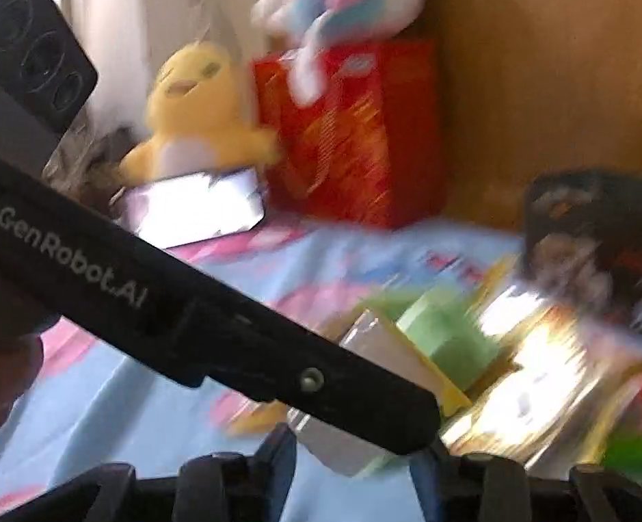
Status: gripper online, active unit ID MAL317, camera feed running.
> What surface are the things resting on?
They are on a light blue sheet with pink patterns.
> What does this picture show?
It shows a black robotic gripper over a patterned blue sheet, with shiny packages, a phone, plush toys and a red gift bag around it.
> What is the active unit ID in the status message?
MAL317
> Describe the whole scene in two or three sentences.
A black gripper arm with white lettering reaches across a light blue sheet with pink patterns. Shiny gold packaging and a green item lie near the gripper, with a dark package off to the right. Behind them are a yellow plush toy, a phone with a bright screen, and a red gift bag with another soft toy on top.
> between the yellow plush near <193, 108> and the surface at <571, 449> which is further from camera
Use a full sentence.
Comparing the surface at <571, 449> and the yellow plush near <193, 108>, the more distant object is the yellow plush near <193, 108>.
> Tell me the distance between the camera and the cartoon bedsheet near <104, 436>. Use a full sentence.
The range from the camera to the cartoon bedsheet near <104, 436> is 259 millimetres.
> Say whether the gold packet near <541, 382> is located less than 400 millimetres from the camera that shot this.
yes
